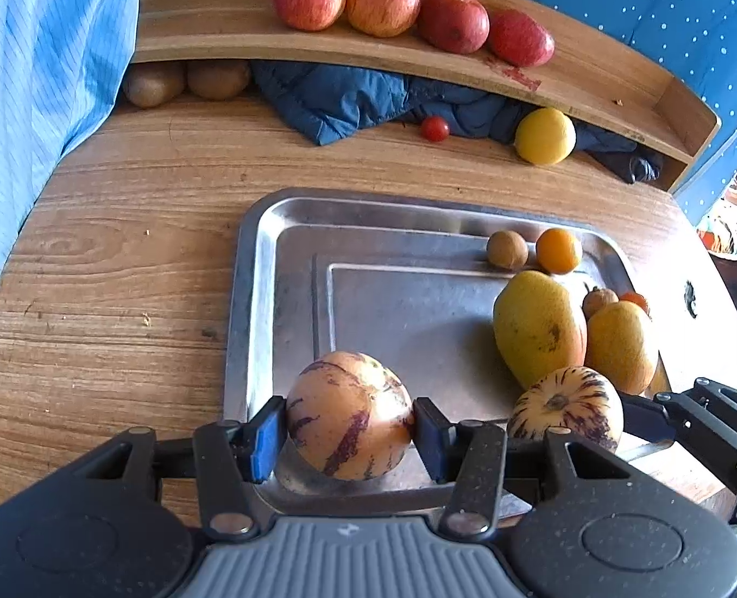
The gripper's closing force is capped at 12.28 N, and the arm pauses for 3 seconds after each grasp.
The grained wooden tabletop located at (118, 269) and the crumpled dark blue cloth located at (341, 96): which one is nearer to the camera? Use a full sentence.
=> Between the grained wooden tabletop located at (118, 269) and the crumpled dark blue cloth located at (341, 96), the one closer to the camera is the grained wooden tabletop.
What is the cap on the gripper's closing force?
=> 12.28 N
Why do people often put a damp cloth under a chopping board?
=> It stops the board from sliding around while they cut.
Let me check the distance from the cherry tomato located at (434, 128) to the crumpled dark blue cloth located at (341, 96). [m] Use a full sentence.
=> Measured point to point, the cherry tomato located at (434, 128) and the crumpled dark blue cloth located at (341, 96) are 0.09 m apart.
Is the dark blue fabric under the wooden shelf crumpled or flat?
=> Crumpled
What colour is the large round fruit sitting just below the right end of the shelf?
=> It is yellow.
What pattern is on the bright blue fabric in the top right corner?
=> Dots
